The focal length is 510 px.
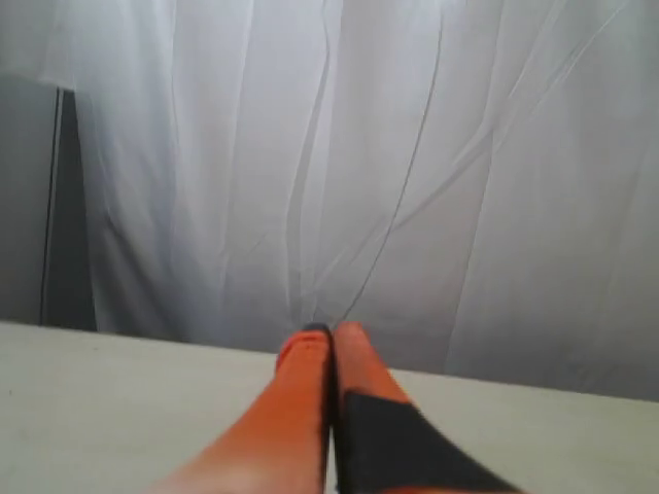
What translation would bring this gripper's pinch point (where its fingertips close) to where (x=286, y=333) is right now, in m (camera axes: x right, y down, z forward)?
(-0.074, 0.160, 0.764)

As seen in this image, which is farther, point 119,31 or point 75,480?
point 119,31

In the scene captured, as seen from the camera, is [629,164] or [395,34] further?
[629,164]

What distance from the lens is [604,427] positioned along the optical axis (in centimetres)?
71.5

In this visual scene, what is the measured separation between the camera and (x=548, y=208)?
0.850m

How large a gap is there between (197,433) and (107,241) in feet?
1.646

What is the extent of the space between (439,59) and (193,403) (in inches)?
23.19

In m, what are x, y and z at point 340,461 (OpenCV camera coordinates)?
(0.002, 0.043, 0.093)

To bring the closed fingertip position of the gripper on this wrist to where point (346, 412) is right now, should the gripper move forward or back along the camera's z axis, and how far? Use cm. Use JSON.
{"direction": "back", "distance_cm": 3.8}

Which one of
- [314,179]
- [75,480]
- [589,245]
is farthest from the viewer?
[589,245]

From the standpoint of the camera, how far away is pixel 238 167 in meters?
0.800

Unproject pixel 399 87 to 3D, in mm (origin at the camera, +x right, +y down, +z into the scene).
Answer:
(108, -209, 781)

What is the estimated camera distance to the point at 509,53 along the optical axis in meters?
0.775

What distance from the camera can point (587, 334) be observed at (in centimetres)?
92.1

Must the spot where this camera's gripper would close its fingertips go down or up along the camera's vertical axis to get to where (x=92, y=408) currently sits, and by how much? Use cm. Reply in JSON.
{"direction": "down", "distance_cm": 16.2}

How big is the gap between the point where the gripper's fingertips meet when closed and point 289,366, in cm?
2.8

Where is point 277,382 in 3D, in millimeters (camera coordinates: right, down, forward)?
(-9, 27, 88)

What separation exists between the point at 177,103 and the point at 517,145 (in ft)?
1.765

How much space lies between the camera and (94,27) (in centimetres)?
77.1

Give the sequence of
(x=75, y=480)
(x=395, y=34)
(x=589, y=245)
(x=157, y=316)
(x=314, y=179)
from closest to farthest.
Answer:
(x=75, y=480) < (x=395, y=34) < (x=314, y=179) < (x=589, y=245) < (x=157, y=316)

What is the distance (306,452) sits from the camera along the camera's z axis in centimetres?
6.8

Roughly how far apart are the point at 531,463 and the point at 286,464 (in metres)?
0.635

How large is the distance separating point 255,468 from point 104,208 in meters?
0.904

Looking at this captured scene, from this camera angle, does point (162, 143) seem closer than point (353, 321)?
Yes

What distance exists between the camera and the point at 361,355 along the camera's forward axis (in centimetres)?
9.8

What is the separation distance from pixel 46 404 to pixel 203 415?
15.9cm

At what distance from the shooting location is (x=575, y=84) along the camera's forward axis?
79.5 cm
